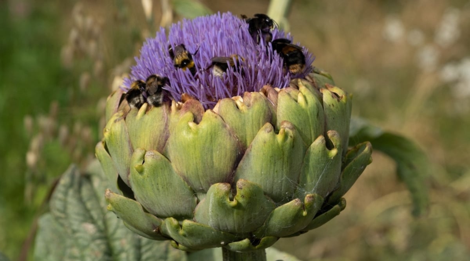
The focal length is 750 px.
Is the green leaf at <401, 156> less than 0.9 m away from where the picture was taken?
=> Yes
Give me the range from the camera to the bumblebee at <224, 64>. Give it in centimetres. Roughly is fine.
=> About 29 cm
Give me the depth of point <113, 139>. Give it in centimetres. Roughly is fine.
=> About 29 cm
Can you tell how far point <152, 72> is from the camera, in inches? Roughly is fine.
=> About 12 in
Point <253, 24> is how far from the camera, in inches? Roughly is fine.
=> About 13 in
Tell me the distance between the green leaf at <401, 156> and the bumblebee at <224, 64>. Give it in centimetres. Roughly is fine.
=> About 18 cm
